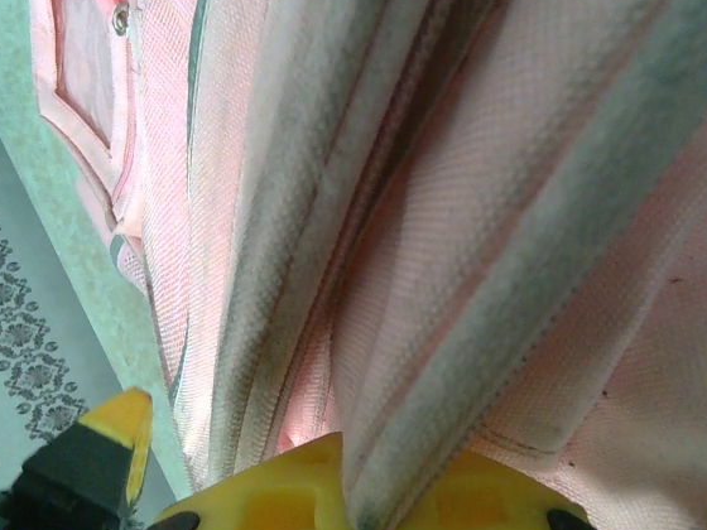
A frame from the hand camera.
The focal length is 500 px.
[request] How far does the camera sit from pixel x=277, y=300?
[reply] 0.075 m
[request] I want to know how far pixel x=698, y=369 is from the camera.
[reply] 0.077 m
[request] Tell me whether pixel x=178, y=491 is closer to the camera than pixel x=667, y=457.
[reply] nope
[request] Who's closer to the camera, pixel x=301, y=251 or pixel x=92, y=491?
[reply] pixel x=301, y=251
[request] What's the camera depth reading for pixel x=240, y=360?
[reply] 0.081 m
[request] Next, the distance between pixel x=92, y=491 and pixel x=178, y=491.
[reply] 0.378 m
[request] how far away is pixel x=240, y=360 from pixel x=277, y=300
[reply] 0.014 m
